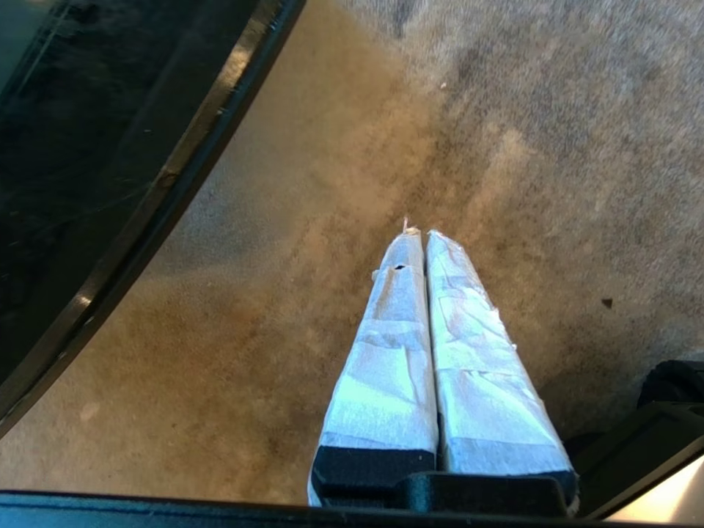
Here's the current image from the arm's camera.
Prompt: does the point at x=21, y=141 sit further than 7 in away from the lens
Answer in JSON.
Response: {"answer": false}

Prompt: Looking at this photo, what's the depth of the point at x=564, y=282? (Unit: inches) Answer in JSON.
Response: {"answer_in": 21.8}

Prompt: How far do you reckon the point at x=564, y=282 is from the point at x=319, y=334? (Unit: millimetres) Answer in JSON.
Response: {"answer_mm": 299}

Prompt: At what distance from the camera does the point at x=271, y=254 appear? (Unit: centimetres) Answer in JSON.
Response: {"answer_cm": 57.2}

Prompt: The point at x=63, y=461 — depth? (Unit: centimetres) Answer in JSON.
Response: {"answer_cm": 60.2}

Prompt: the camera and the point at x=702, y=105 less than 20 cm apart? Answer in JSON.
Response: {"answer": false}

